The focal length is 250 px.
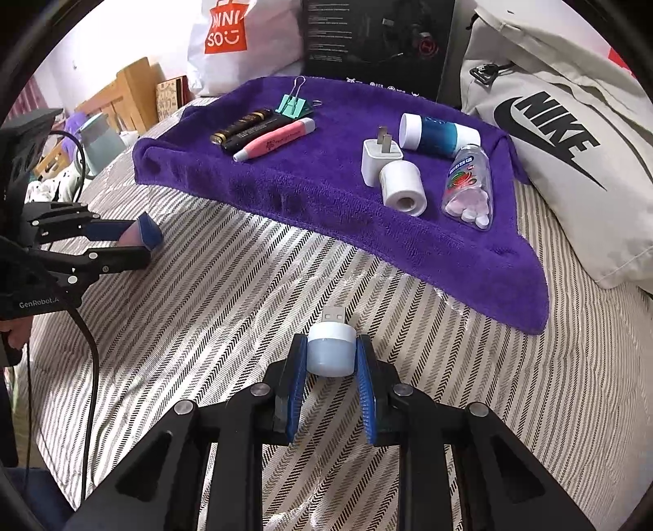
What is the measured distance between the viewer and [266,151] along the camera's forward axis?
20.5 cm

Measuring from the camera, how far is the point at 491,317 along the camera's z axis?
131 mm

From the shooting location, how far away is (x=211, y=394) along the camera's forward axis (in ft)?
0.371

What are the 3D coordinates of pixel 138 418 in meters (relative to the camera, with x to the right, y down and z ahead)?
(-0.117, 0.085, 0.100)

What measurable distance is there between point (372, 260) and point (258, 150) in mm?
144

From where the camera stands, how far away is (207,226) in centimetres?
17.2

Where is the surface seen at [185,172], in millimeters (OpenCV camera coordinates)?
(-123, -88, 172)

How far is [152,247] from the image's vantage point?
0.507 ft

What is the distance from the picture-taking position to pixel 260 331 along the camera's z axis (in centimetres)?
13.2

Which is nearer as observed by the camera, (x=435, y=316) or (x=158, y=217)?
(x=435, y=316)

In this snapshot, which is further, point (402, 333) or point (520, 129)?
point (520, 129)

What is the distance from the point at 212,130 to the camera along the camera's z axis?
23.6cm

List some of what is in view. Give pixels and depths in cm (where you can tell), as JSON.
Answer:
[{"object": "white USB plug light", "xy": [331, 351], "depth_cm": 10.4}, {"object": "white roll", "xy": [402, 188], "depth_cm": 14.4}, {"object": "blue-and-white bottle", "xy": [437, 133], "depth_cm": 18.2}, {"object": "clear pill bottle", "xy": [469, 184]}, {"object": "white charger", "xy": [378, 161], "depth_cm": 16.0}]

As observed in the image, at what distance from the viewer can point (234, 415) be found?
6.4 centimetres

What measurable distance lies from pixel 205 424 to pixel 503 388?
149 mm

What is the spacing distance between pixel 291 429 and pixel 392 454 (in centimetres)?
6.5

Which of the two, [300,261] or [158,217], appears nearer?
[300,261]

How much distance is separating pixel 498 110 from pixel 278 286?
286 mm
